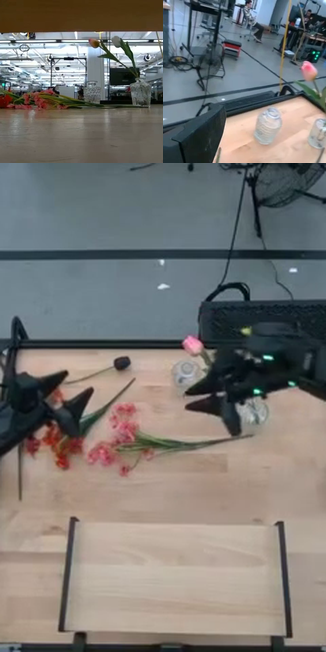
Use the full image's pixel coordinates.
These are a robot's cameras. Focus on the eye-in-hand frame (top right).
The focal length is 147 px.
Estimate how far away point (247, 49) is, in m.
4.139
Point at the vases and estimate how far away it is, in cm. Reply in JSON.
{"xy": [267, 125], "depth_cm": 40.2}
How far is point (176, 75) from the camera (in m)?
2.064
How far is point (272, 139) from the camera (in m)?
0.438
